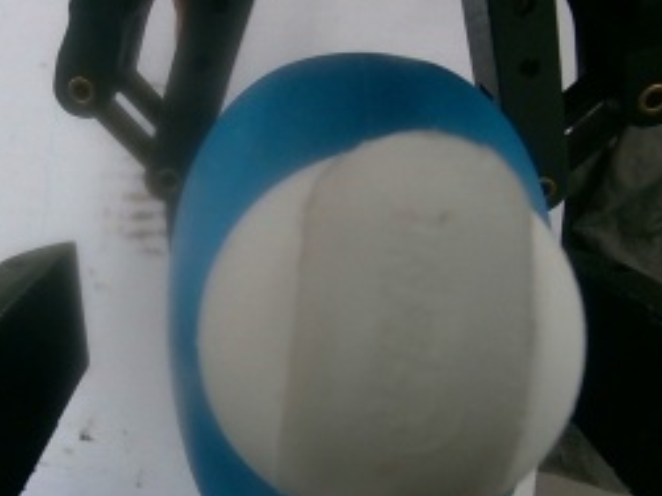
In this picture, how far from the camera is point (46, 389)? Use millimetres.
roughly 101mm
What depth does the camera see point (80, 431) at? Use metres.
roughly 0.320m
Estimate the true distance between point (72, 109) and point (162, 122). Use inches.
roughly 0.6in
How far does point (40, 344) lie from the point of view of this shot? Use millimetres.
roughly 99mm
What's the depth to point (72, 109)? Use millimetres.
roughly 83mm
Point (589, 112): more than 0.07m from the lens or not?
yes
